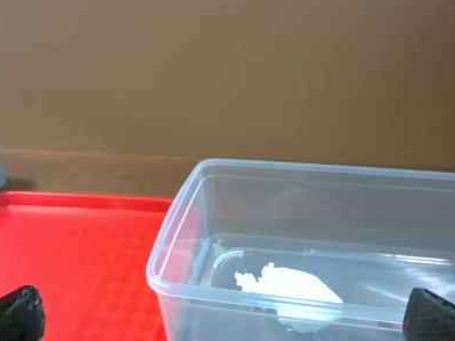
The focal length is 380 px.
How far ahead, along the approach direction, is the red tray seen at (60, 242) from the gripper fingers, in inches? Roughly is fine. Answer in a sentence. Moving straight along its axis, the tool tip reaches the level of the red tray seen at (60, 242) after 11 in.
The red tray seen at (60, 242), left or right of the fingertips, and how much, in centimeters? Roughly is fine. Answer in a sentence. The horizontal offset in the image from the tool tip to the red tray seen at (60, 242) is 18 cm to the left.
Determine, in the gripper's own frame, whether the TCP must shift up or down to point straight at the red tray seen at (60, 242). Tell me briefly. You'd move down.
